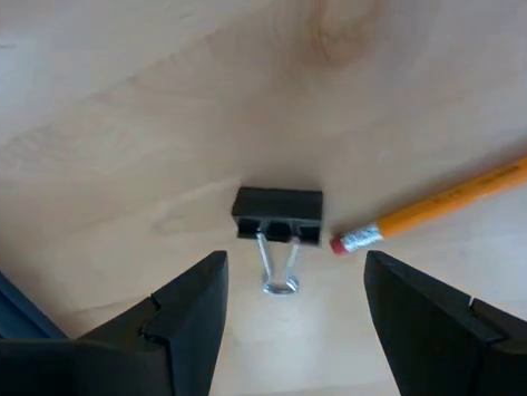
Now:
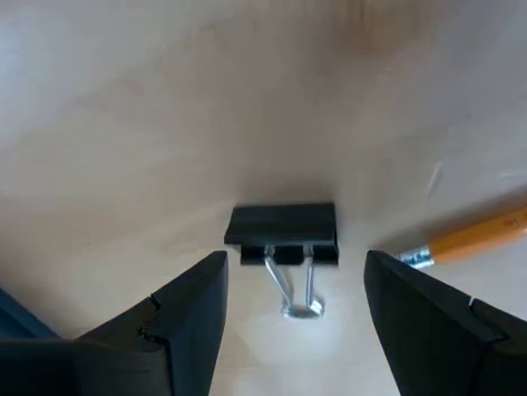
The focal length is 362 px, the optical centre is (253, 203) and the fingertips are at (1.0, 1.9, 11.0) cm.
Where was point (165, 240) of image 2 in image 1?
[158, 218]
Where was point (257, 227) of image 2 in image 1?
[257, 206]
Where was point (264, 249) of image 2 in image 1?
[258, 226]
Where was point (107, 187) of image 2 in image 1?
[111, 172]
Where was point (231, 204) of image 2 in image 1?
[227, 185]
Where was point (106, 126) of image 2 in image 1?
[114, 118]
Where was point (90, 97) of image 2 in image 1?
[101, 94]
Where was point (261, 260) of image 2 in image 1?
[254, 236]
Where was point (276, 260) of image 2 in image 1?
[267, 237]
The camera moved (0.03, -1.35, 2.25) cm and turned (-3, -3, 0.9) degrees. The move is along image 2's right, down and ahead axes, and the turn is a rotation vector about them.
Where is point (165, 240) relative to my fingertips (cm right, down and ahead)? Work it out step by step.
Match in image 1: (158, 218)
Lens distortion: small
Without the rotation = (158, 218) rotated by (3, 3, -0.9) degrees = (178, 200)
Shift in y = 200 - 240 = -40 px
Pixels from centre = 200 - 203 = -3 px
Depth = (focal length * move down - pixels from centre * move ahead) / shift = (362 * (-1.35) - (-3) * 2.25) / (-40) = (-488.7 - (-6.75)) / (-40) = -481.95 / (-40) = 12.0 cm
Right of the camera = (x - centre x) * depth / focal length = (165 - 253) * 12.0 / 362 = -2.9 cm
Down from the camera = (y - centre y) * depth / focal length = (240 - 203) * 12.0 / 362 = 1.2 cm
Offset = (right, down, depth) - fingertips = (-2.9, 1.2, 12.0) - (1.0, 1.9, 11.0) = (-3.9, -0.7, 1.0) cm
Would closing now pinch that exact spot? maybe
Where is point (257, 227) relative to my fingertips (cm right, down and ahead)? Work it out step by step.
Match in image 1: (257, 206)
Lens distortion: small
Without the rotation = (257, 206) rotated by (3, 3, -0.9) degrees = (276, 187)
Shift in y = 187 - 227 = -40 px
Pixels from centre = 187 - 203 = -16 px
Depth = (focal length * move down - pixels from centre * move ahead) / shift = (362 * (-1.35) - (-16) * 2.25) / (-40) = (-488.7 - (-36)) / (-40) = -452.7 / (-40) = 11.3 cm
Right of the camera = (x - centre x) * depth / focal length = (257 - 253) * 11.3 / 362 = 0.1 cm
Down from the camera = (y - centre y) * depth / focal length = (227 - 203) * 11.3 / 362 = 0.7 cm
Offset = (right, down, depth) - fingertips = (0.1, 0.7, 11.3) - (1.0, 1.9, 11.0) = (-0.9, -1.2, 0.3) cm
Would closing now pinch that exact spot? maybe
